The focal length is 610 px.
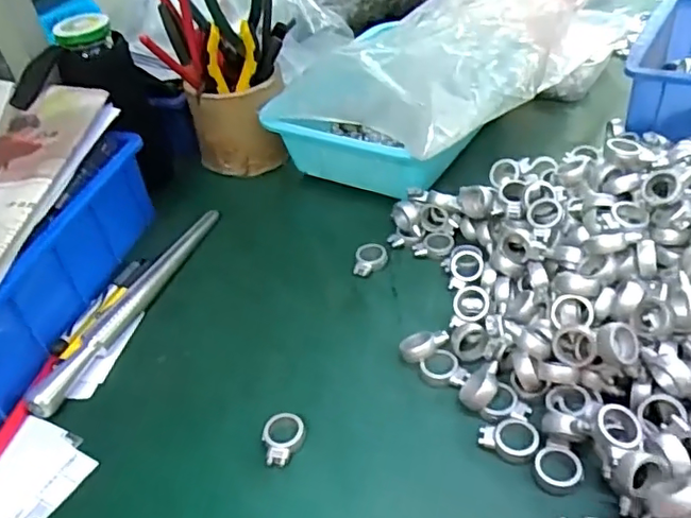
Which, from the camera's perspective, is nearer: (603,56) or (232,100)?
(232,100)

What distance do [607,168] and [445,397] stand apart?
20.7 centimetres

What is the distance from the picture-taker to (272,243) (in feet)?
1.810

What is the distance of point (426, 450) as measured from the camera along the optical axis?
37.2cm

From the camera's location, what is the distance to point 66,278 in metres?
0.468

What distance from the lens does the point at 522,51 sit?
0.606 m

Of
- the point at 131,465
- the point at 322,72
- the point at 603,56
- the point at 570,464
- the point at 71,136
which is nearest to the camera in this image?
the point at 570,464

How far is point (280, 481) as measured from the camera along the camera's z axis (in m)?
0.367

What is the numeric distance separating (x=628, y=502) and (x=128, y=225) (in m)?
0.436

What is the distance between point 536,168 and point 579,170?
60mm

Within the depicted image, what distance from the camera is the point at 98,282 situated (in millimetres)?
507

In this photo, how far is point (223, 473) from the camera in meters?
0.372

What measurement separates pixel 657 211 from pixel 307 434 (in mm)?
284

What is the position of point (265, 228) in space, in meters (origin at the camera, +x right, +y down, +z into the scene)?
(-0.075, -0.028, 0.570)

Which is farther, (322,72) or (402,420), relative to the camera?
(322,72)

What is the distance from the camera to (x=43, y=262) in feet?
1.444

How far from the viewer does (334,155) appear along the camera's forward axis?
0.568 metres

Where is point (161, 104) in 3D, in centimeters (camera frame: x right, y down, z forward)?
(-18.5, -15.5, 61.1)

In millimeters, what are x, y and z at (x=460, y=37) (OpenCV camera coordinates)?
(114, -218, 603)

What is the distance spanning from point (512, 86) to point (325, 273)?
9.96 inches

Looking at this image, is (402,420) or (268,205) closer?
(402,420)

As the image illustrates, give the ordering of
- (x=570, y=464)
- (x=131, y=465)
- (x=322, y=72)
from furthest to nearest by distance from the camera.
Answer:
(x=322, y=72), (x=131, y=465), (x=570, y=464)

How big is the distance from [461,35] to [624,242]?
30.2cm
